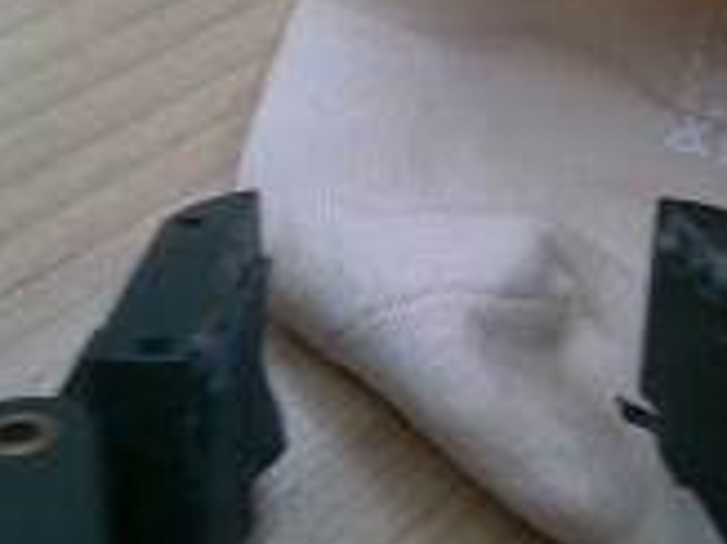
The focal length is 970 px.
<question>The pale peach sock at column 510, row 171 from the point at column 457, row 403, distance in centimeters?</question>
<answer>3.6 cm</answer>
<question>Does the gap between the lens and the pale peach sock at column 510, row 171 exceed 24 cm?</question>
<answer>No</answer>
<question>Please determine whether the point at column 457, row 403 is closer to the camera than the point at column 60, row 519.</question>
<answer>No</answer>
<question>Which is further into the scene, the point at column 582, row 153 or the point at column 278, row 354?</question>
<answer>The point at column 582, row 153</answer>
